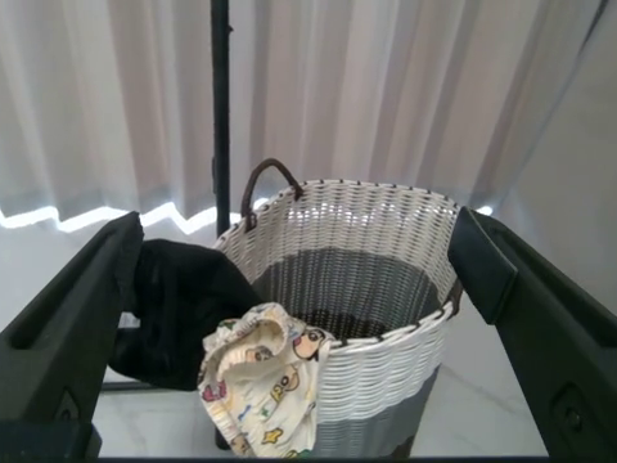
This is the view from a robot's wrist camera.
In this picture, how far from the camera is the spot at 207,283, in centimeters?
43.3 centimeters
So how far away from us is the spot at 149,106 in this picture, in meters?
1.129 meters
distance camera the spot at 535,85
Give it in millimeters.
1232 millimeters
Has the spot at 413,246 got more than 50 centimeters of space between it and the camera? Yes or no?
Yes
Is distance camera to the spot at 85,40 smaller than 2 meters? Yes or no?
Yes
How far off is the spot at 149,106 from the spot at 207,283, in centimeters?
87.7 centimeters
